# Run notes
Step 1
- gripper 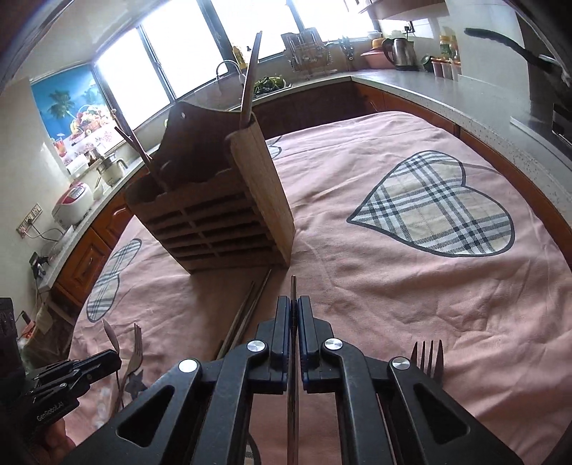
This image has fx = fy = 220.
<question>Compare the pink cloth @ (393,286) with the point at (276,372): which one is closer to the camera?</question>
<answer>the point at (276,372)</answer>
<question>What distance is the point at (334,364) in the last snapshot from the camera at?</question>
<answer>7.0 cm</answer>
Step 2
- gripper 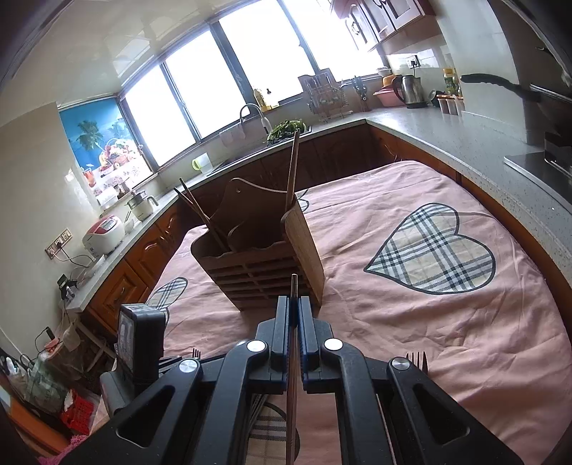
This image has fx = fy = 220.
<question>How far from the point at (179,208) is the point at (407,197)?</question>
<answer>153.8 cm</answer>
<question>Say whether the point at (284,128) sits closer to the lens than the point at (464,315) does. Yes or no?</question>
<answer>no</answer>
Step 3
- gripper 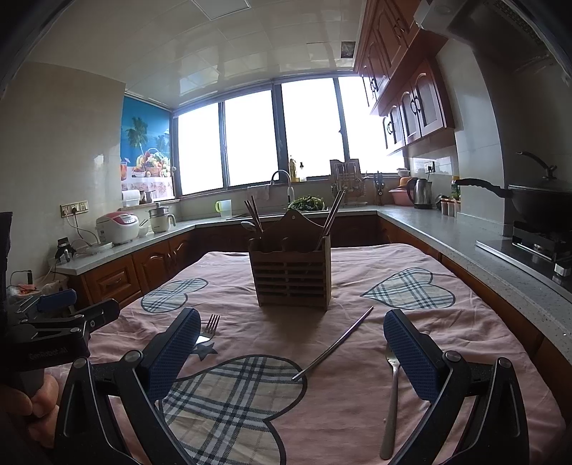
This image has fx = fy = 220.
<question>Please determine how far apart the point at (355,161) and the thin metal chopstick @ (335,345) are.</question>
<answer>181.6 cm</answer>
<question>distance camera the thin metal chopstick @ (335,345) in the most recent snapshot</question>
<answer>28.7 cm</answer>
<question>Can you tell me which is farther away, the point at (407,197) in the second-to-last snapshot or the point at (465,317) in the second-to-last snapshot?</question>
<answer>the point at (407,197) in the second-to-last snapshot</answer>
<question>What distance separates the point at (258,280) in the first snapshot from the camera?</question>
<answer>22.1 cm</answer>
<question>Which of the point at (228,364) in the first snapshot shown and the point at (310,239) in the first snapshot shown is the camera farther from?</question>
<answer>the point at (310,239) in the first snapshot shown</answer>
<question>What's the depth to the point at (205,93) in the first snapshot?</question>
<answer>138.7 cm</answer>
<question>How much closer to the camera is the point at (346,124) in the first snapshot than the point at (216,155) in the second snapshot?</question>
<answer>138.2 cm</answer>
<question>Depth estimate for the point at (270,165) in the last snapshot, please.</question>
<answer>222.5 cm</answer>
